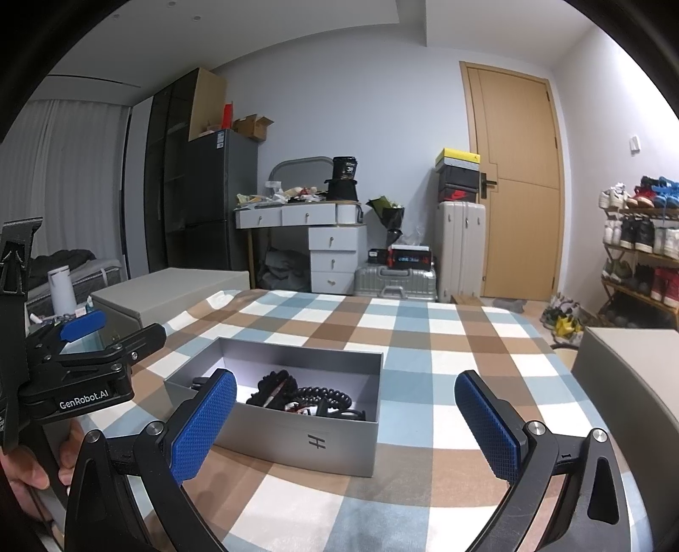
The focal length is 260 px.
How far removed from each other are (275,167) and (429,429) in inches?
90.66

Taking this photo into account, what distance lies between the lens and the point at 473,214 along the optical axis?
4.598ft

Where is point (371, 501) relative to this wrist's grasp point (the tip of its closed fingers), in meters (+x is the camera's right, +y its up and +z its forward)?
(0.016, -0.112, 0.016)

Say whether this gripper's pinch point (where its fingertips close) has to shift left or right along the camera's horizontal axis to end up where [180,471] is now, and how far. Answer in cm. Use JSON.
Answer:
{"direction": "left", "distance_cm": 5.1}

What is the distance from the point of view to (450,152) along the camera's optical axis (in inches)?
55.56

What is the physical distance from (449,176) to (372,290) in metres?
0.905

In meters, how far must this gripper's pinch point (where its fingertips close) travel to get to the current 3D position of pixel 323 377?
0.136

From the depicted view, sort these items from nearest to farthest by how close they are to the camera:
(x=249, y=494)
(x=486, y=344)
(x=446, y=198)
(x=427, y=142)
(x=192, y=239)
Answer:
(x=249, y=494) < (x=486, y=344) < (x=446, y=198) < (x=427, y=142) < (x=192, y=239)

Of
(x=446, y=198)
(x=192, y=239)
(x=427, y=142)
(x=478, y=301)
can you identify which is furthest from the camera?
(x=192, y=239)

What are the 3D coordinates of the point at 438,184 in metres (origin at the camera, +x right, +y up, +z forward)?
(0.722, 0.876, 1.848)

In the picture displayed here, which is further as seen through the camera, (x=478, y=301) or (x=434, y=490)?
(x=478, y=301)

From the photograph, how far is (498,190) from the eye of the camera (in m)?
1.733

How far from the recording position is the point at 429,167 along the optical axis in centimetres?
182.4

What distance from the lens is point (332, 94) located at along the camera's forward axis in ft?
5.864

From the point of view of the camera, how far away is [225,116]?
71.89 inches

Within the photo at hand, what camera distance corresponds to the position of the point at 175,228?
204.4 centimetres

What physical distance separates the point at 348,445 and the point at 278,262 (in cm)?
196.3

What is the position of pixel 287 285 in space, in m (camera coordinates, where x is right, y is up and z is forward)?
(-0.449, 0.069, 1.959)

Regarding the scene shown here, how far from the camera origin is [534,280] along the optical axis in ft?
6.048

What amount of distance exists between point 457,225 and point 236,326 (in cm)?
140.3

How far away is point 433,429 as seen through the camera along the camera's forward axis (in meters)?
0.215

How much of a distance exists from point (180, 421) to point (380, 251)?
1.571 m

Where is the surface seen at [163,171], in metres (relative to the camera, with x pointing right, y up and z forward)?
(-1.815, 1.220, 1.906)

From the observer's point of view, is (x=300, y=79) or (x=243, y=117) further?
(x=243, y=117)

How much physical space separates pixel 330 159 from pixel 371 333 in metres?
1.888

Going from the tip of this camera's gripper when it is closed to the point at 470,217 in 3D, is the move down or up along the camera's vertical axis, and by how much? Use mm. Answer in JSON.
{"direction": "up", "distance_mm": 507}

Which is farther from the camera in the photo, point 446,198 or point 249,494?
point 446,198
